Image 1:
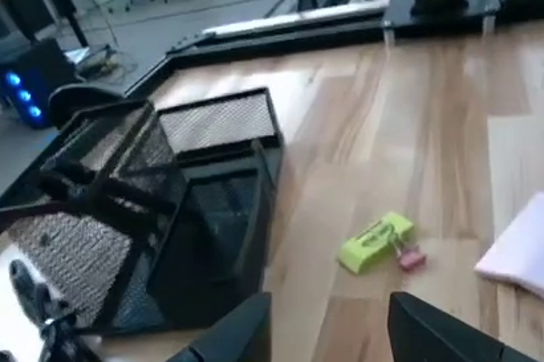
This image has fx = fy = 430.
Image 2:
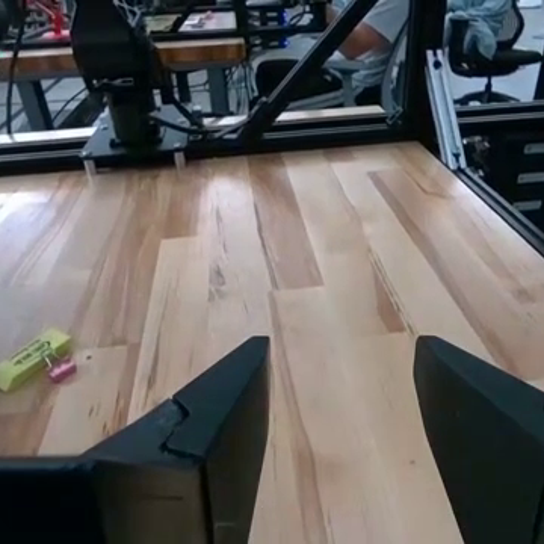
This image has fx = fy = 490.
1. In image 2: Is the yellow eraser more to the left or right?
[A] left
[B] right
[A]
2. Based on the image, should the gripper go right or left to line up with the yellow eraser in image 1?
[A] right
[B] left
[A]
